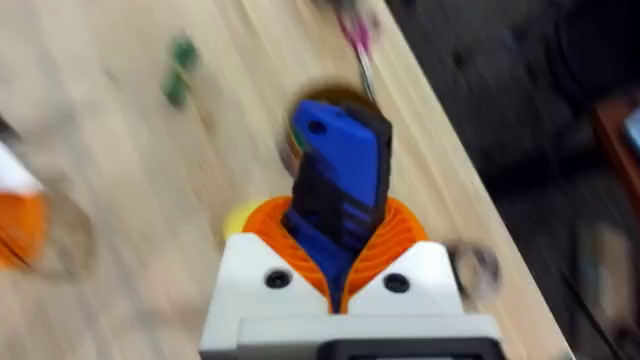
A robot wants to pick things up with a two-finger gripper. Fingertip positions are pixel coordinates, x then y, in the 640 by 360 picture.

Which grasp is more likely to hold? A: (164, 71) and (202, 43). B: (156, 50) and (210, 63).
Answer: B

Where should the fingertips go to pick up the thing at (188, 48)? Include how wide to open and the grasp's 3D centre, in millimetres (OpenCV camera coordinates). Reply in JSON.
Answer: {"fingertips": [[162, 66], [196, 77]], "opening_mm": 46, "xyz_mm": [-204, -145, 516]}

